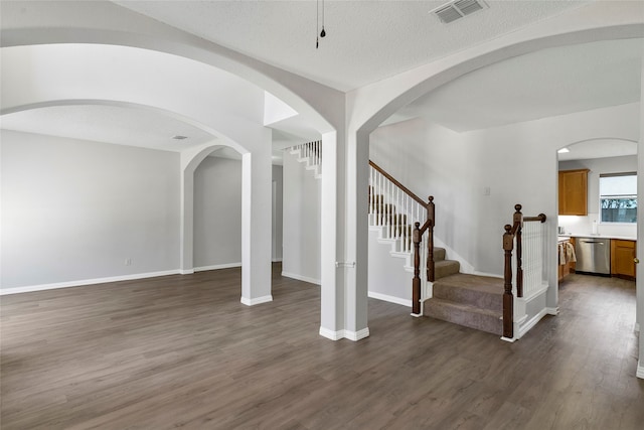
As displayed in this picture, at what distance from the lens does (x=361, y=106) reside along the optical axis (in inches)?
139

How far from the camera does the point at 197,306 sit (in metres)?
4.88

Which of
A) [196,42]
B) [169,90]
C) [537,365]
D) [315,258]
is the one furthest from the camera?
[315,258]

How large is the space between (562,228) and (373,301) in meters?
6.03

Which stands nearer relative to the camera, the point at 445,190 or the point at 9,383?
the point at 9,383

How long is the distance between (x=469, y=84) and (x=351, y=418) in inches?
131

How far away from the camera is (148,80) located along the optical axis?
3742 mm

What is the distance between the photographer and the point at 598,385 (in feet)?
8.65

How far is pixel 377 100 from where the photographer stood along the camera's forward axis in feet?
11.0

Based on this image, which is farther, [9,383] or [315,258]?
[315,258]

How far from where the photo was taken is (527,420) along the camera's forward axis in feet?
7.18

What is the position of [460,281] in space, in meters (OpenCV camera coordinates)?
(1.99, 0.96, 4.62)

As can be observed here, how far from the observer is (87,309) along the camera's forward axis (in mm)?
4754

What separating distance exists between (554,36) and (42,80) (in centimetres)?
458

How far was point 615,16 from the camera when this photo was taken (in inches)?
79.3

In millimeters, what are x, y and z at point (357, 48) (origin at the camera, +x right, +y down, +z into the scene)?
(298, -1386, 2678)

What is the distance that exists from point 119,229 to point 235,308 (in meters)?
3.72

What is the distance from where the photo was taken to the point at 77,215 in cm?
625

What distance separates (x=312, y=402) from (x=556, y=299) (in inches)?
157

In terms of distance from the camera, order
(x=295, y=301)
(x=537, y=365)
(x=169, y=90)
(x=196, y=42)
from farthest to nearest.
(x=295, y=301) → (x=169, y=90) → (x=537, y=365) → (x=196, y=42)

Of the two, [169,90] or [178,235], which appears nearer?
[169,90]

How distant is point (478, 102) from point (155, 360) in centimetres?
459

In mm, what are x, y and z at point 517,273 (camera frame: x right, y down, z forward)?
(2326, 694, 3811)
